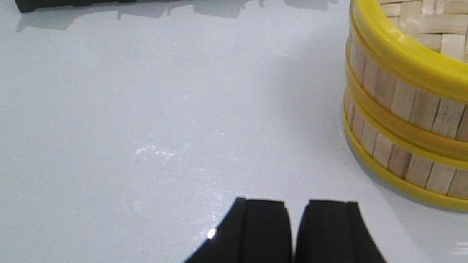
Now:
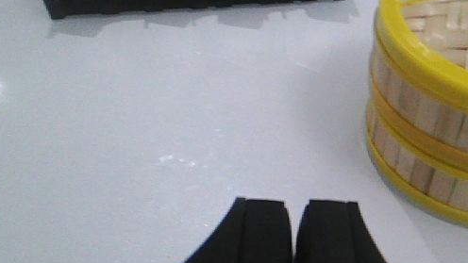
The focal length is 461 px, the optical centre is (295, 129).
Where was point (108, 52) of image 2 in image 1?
[80, 44]
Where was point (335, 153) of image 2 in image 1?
[314, 142]
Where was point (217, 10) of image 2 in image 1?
[193, 0]
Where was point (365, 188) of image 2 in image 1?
[343, 175]
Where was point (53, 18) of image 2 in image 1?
[22, 11]
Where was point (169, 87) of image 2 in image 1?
[144, 78]
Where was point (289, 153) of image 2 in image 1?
[267, 143]
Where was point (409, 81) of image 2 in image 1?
[385, 67]
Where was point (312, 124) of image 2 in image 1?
[291, 114]
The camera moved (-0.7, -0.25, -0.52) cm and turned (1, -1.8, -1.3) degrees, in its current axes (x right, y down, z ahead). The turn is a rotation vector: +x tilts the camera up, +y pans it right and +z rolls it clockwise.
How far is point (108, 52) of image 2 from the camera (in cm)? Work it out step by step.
Same point in image 1: (80, 44)
Lens distortion: small
Corrected for the turn = (80, 44) rotated by (-1, 1.8, 1.3) degrees = (100, 49)
Parallax in x = 100 - 108 = -8 px, too small to triangulate
Estimated depth ≈ 57.6 cm
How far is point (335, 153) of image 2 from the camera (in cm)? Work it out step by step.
Same point in image 1: (314, 142)
Lens distortion: small
Corrected for the turn = (314, 142) rotated by (-1, 1.8, 1.3) degrees = (328, 151)
Parallax in x = 328 - 335 = -7 px, too small to triangulate
Estimated depth ≈ 45.9 cm
